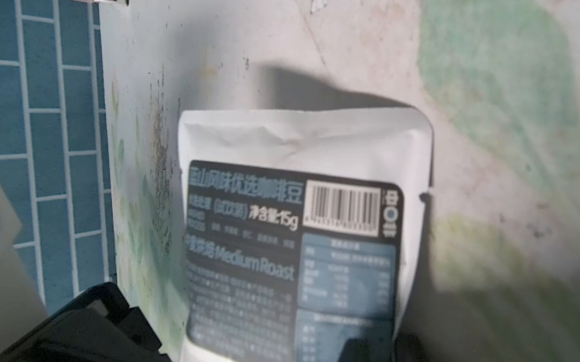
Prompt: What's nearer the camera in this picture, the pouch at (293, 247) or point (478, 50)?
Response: Point (478, 50).

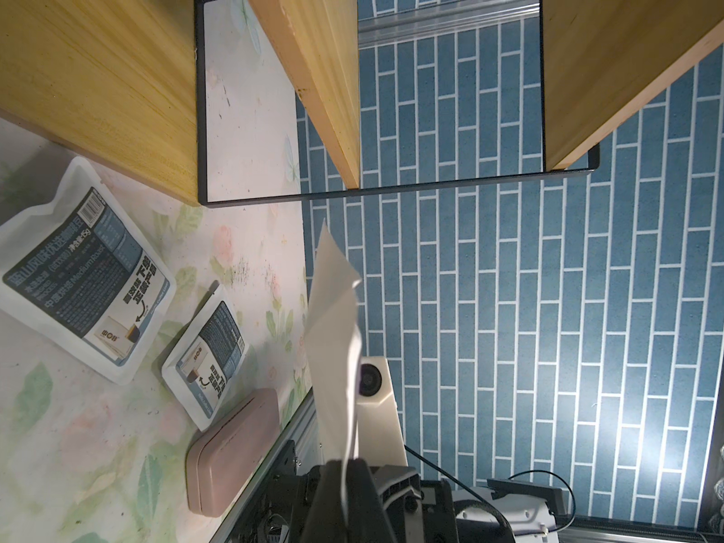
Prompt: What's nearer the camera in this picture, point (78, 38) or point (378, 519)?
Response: Point (378, 519).

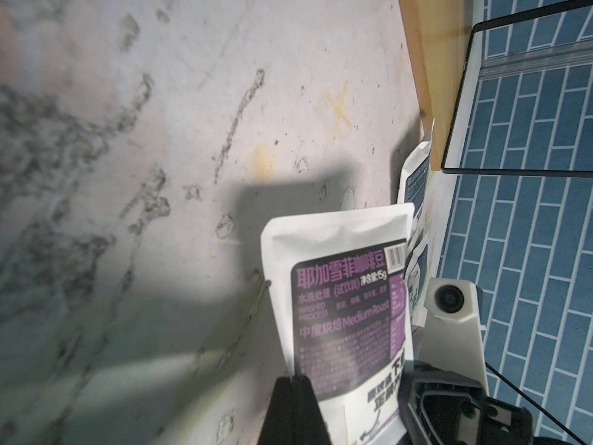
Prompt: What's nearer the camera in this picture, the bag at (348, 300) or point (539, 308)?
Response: The bag at (348, 300).

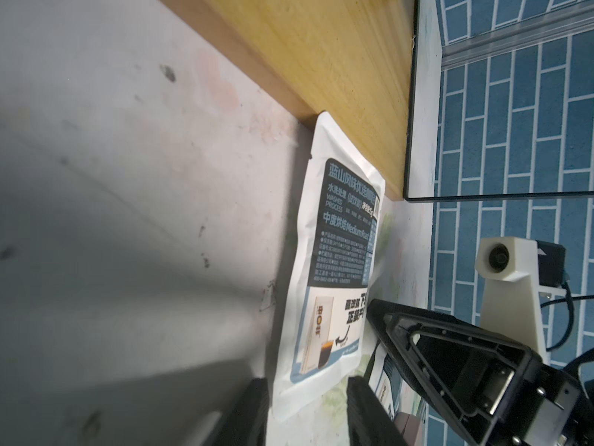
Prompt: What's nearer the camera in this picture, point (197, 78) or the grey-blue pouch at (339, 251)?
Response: Point (197, 78).

